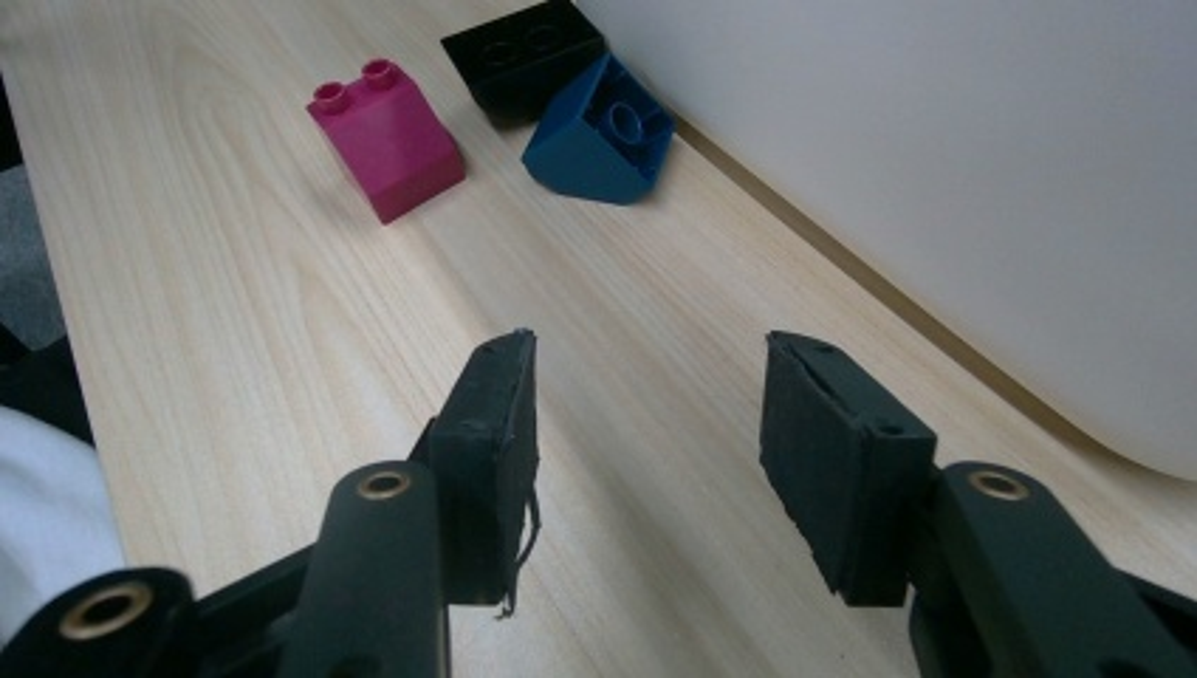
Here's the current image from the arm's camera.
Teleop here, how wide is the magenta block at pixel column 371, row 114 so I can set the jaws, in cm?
3.0 cm
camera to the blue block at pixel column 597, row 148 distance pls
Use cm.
17.6 cm
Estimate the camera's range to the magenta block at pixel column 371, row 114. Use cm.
18.4 cm
